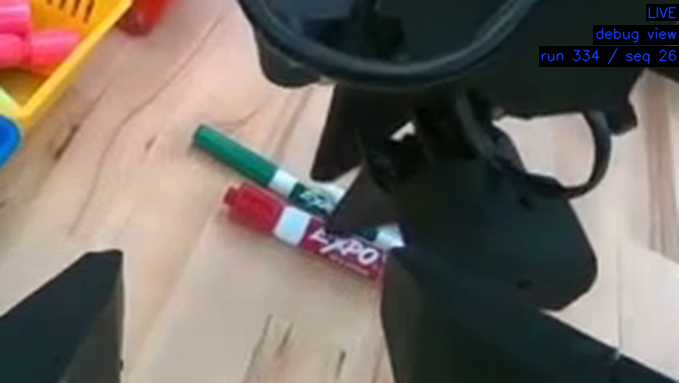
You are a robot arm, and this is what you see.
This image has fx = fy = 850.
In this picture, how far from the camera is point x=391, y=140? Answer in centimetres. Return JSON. {"value_cm": 32.3}
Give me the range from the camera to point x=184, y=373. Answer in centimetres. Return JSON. {"value_cm": 35.0}
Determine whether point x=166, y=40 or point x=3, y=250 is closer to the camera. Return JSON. {"value": "point x=3, y=250"}
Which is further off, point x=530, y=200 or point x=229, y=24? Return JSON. {"value": "point x=229, y=24"}
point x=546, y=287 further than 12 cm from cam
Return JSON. {"value": true}
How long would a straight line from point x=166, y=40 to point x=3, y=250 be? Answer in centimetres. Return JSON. {"value_cm": 18.3}
